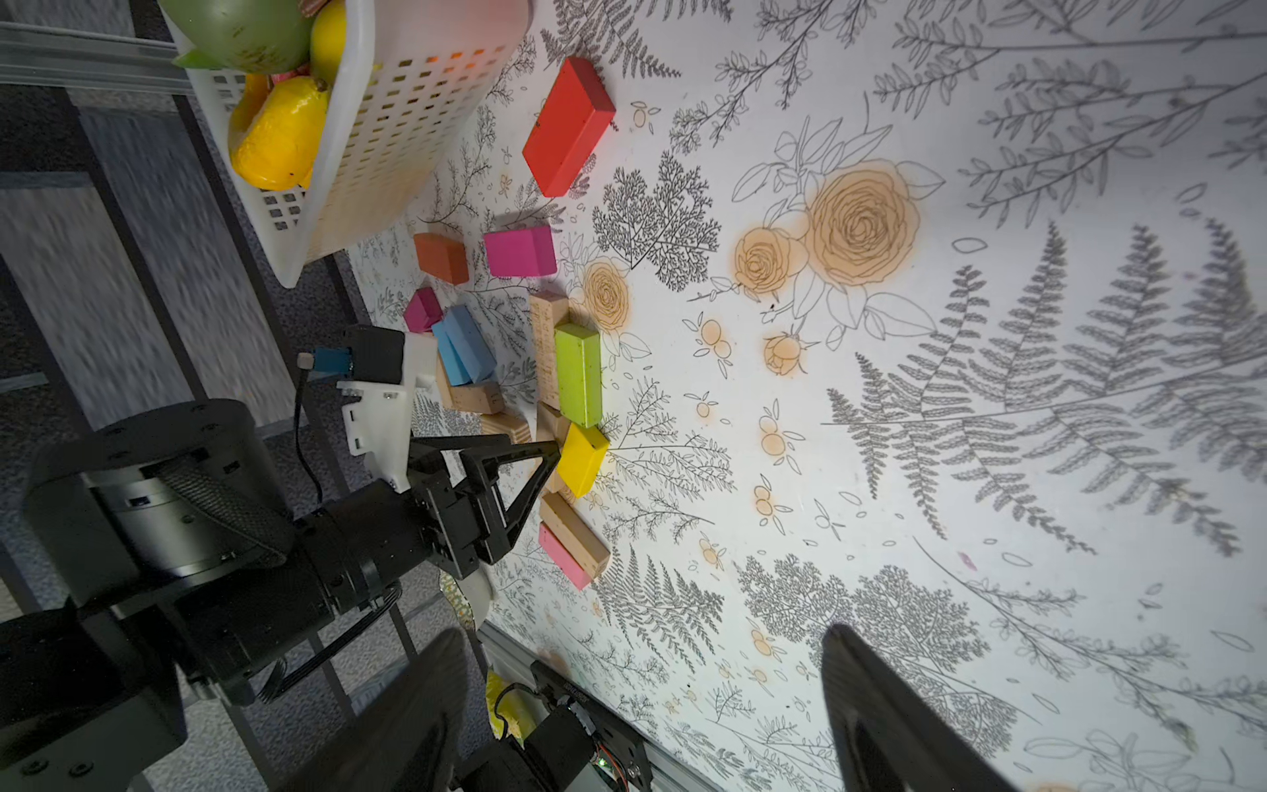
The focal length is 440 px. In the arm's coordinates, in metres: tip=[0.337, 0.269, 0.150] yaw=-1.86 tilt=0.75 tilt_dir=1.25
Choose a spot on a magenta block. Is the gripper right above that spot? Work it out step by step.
Magenta block: pixel (521, 251)
Going straight down, the gripper lands at: (868, 419)
Gap right in the image: about -0.218 m
Gap up in the image: about 0.044 m
Image right, in the arm's axes = (cos(yaw), sin(yaw)) = (cos(-1.86), sin(-1.86)) = (-0.285, -0.958)
Image up, in the arm's axes = (-sin(yaw), cos(yaw)) = (0.958, -0.285)
Move = gap right * image right + gap up * image up = -0.218 * (-0.285, -0.958) + 0.044 * (0.958, -0.285) = (0.104, 0.196) m
Target = tip + move = (0.337, 0.269) + (0.104, 0.196) = (0.441, 0.465) m
Length of the move = sqrt(0.104^2 + 0.196^2) = 0.222 m
Lined up (within 0.02 m)? 0.222 >= 0.02, so no
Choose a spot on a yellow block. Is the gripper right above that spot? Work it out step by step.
Yellow block: pixel (587, 443)
Going straight down, the gripper lands at: (868, 419)
Gap right in the image: about -0.166 m
Gap up in the image: about -0.072 m
Image right, in the arm's axes = (cos(yaw), sin(yaw)) = (cos(-1.86), sin(-1.86)) = (-0.285, -0.958)
Image up, in the arm's axes = (-sin(yaw), cos(yaw)) = (0.958, -0.285)
Move = gap right * image right + gap up * image up = -0.166 * (-0.285, -0.958) + (-0.072) * (0.958, -0.285) = (-0.022, 0.180) m
Target = tip + move = (0.337, 0.269) + (-0.022, 0.180) = (0.315, 0.449) m
Length of the move = sqrt((-0.022)^2 + 0.180^2) = 0.181 m
Lined up (within 0.02 m)? 0.181 >= 0.02, so no
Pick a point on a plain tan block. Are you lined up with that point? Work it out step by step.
Plain tan block: pixel (565, 523)
Going straight down, the gripper lands at: (868, 419)
Gap right in the image: about -0.204 m
Gap up in the image: about -0.161 m
Image right, in the arm's axes = (cos(yaw), sin(yaw)) = (cos(-1.86), sin(-1.86)) = (-0.285, -0.958)
Image up, in the arm's axes = (-sin(yaw), cos(yaw)) = (0.958, -0.285)
Move = gap right * image right + gap up * image up = -0.204 * (-0.285, -0.958) + (-0.161) * (0.958, -0.285) = (-0.096, 0.241) m
Target = tip + move = (0.337, 0.269) + (-0.096, 0.241) = (0.241, 0.510) m
Length of the move = sqrt((-0.096)^2 + 0.241^2) = 0.259 m
Lined up (within 0.02 m)? 0.259 >= 0.02, so no
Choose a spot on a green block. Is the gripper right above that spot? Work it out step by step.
Green block: pixel (578, 348)
Going straight down, the gripper lands at: (868, 419)
Gap right in the image: about -0.167 m
Gap up in the image: about -0.006 m, after correcting for the viewing angle (in raw pixels, the point is above the landing spot)
Image right, in the arm's axes = (cos(yaw), sin(yaw)) = (cos(-1.86), sin(-1.86)) = (-0.285, -0.958)
Image up, in the arm's axes = (-sin(yaw), cos(yaw)) = (0.958, -0.285)
Move = gap right * image right + gap up * image up = -0.167 * (-0.285, -0.958) + (-0.006) * (0.958, -0.285) = (0.042, 0.162) m
Target = tip + move = (0.337, 0.269) + (0.042, 0.162) = (0.379, 0.431) m
Length of the move = sqrt(0.042^2 + 0.162^2) = 0.167 m
Lined up (within 0.02 m)? 0.167 >= 0.02, so no
